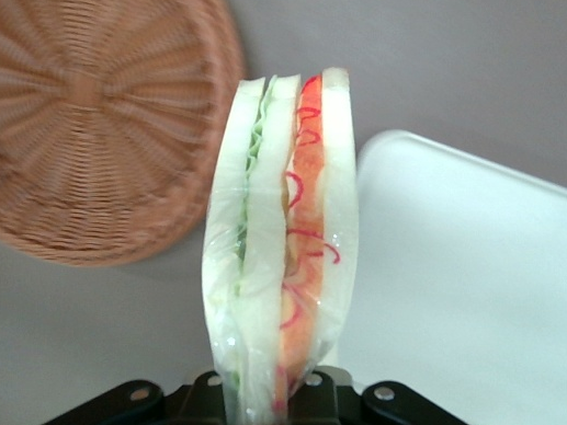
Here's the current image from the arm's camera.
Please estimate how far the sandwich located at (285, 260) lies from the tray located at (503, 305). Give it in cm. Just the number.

33.2

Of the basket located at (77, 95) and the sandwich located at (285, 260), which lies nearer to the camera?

sandwich

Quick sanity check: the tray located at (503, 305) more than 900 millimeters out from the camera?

No.

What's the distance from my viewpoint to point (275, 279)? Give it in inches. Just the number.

5.0

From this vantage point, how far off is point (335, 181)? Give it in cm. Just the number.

14.6

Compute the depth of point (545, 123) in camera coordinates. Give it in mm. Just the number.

343

